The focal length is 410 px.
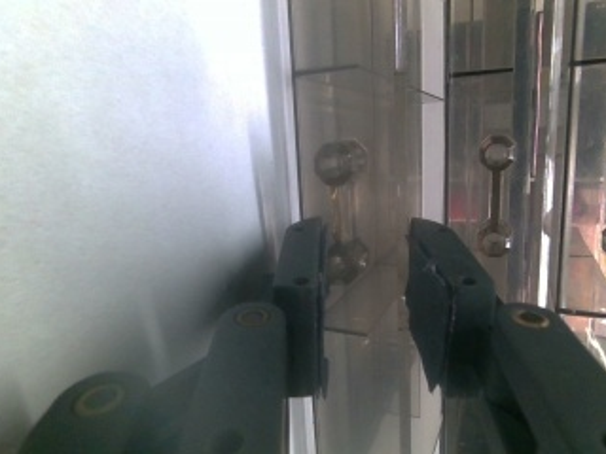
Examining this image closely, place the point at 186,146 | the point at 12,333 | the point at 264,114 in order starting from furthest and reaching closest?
the point at 264,114 → the point at 186,146 → the point at 12,333

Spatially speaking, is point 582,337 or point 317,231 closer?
point 317,231

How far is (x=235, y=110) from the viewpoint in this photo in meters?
0.094

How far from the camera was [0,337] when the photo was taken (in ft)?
0.182

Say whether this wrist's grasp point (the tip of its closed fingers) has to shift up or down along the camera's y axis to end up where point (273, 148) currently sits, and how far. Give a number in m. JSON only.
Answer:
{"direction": "up", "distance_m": 0.024}

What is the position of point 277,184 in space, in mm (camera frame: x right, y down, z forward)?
(-6, -10, 96)

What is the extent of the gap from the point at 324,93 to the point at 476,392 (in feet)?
0.235

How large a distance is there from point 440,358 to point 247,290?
44mm

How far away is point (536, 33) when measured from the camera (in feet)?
0.352

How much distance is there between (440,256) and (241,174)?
48 millimetres

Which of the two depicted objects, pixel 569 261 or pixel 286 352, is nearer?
pixel 286 352

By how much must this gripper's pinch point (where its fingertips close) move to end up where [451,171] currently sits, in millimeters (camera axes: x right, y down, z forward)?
(30, -24, 13)

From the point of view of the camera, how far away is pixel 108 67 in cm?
6.7

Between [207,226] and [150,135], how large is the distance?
2.2cm

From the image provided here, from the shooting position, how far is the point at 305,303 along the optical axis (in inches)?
2.71

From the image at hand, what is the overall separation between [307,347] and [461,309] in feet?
0.087

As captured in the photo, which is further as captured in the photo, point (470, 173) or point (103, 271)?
point (470, 173)

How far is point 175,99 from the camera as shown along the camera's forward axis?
0.259ft

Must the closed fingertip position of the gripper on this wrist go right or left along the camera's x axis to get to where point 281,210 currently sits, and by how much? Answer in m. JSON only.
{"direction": "left", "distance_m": 0.021}

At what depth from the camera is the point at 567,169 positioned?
0.360 feet

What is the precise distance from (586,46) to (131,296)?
0.402 feet

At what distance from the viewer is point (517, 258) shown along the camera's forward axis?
0.397ft

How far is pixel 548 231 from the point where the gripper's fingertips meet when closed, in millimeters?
56

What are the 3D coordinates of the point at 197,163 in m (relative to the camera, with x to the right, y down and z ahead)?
(-0.021, -0.013, 0.085)

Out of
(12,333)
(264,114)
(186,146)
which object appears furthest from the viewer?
(264,114)

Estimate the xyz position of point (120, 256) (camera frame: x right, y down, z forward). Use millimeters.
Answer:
(-30, 5, 70)

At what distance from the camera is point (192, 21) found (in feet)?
0.268
